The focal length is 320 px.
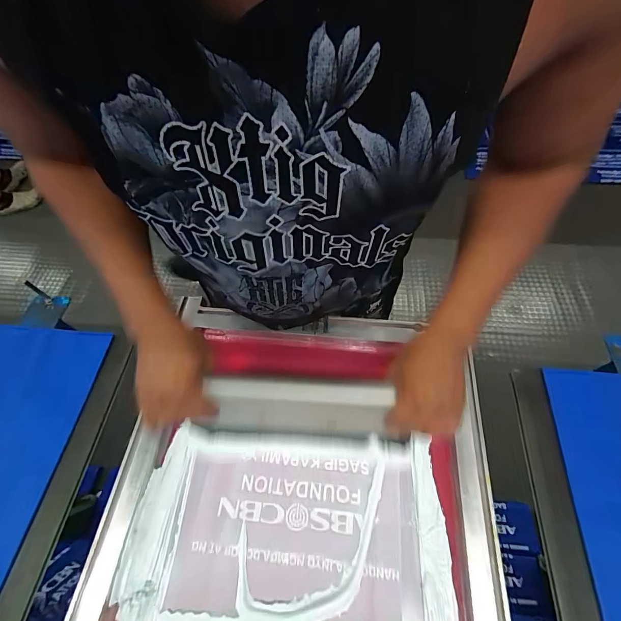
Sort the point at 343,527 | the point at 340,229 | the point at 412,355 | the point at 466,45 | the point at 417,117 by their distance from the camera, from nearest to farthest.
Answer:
the point at 466,45, the point at 417,117, the point at 340,229, the point at 412,355, the point at 343,527

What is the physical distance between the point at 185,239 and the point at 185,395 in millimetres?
171

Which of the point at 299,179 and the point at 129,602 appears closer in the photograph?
the point at 299,179

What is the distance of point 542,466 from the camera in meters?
0.430

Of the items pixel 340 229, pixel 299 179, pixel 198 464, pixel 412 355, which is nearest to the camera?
pixel 299 179

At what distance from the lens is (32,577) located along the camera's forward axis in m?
0.393

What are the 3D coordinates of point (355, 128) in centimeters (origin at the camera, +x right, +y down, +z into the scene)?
(2.7, -10.9, 19.3)

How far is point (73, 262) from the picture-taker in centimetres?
180.2

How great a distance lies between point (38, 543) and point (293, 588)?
1.081 feet

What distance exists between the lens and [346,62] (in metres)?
0.166

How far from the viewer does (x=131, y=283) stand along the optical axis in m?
0.363

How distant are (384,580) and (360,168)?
1.468 feet

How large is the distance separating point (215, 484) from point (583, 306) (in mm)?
1775

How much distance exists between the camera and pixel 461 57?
16.4cm

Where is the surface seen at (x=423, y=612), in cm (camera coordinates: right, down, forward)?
(12.7, 34.1, 36.3)

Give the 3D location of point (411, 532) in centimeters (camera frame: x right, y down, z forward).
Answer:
(12.6, 27.7, 40.2)

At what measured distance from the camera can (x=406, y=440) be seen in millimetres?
440

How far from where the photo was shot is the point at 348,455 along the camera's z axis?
0.440 meters

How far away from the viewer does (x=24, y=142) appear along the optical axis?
0.322m

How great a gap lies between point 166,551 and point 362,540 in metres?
0.245

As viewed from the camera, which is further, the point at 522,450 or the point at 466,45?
the point at 522,450

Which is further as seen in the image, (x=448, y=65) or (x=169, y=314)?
(x=169, y=314)

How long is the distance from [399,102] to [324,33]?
5.3 cm
